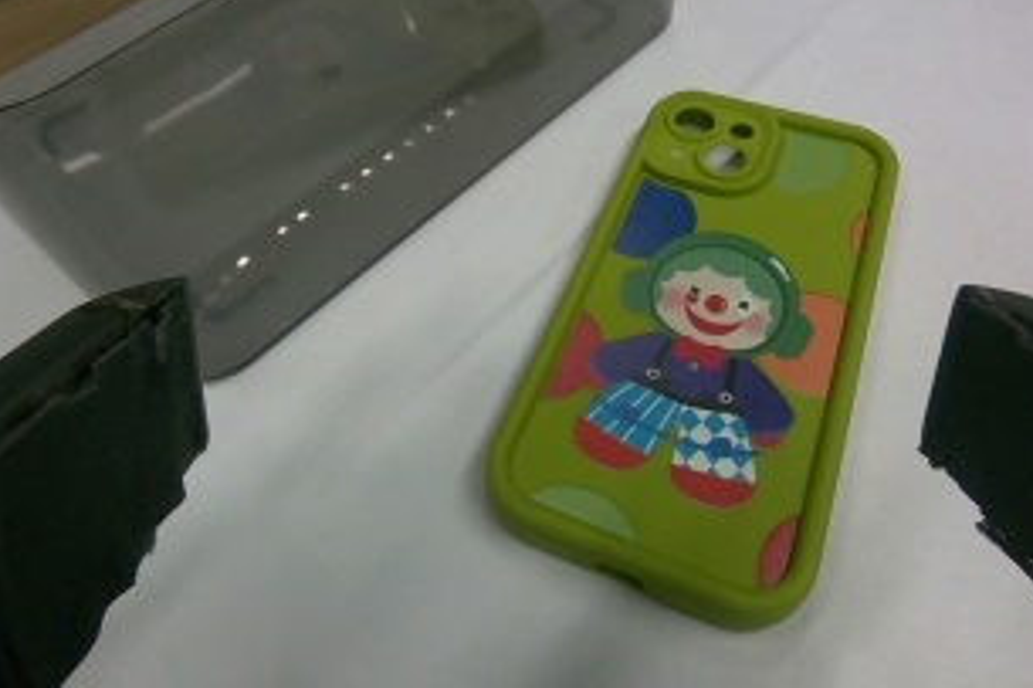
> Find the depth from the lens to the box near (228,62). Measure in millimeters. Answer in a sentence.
From the lens, the box near (228,62) is about 287 mm away.
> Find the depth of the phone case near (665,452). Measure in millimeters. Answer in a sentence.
From the lens, the phone case near (665,452) is about 169 mm away.
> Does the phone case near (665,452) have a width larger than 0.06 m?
Yep.
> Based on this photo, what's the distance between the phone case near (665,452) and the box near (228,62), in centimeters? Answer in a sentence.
The box near (228,62) lies at a distance from the phone case near (665,452) of about 22.3 cm.
